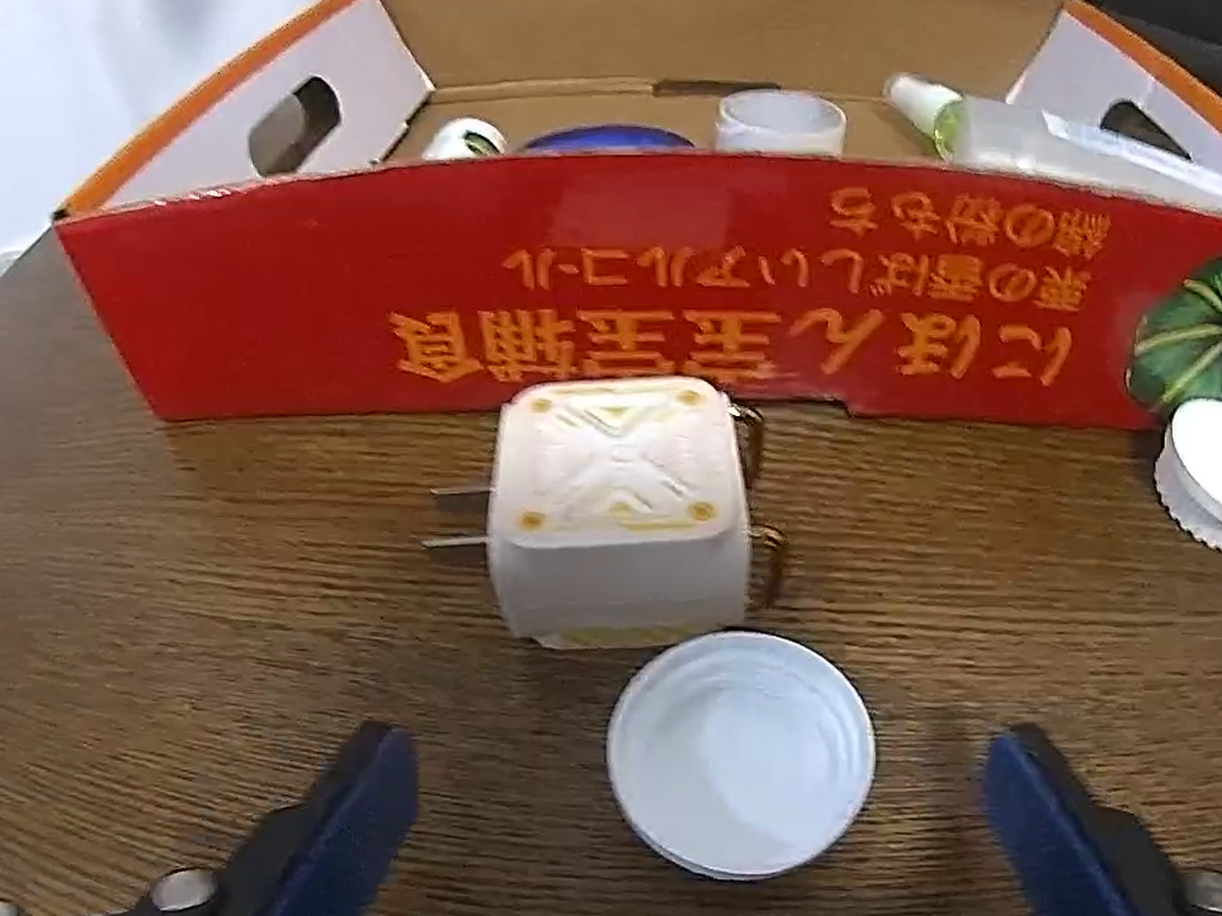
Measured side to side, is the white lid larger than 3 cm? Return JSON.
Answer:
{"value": true}
